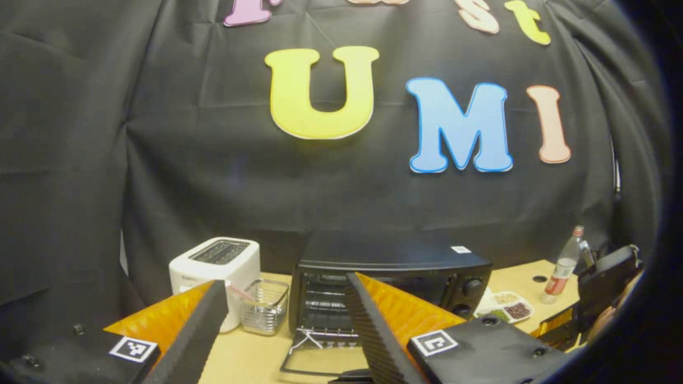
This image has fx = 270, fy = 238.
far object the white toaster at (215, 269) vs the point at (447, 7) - The point at (447, 7)
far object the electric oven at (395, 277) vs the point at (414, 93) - The point at (414, 93)
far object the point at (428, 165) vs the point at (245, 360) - The point at (428, 165)
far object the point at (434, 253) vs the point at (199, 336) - The point at (434, 253)
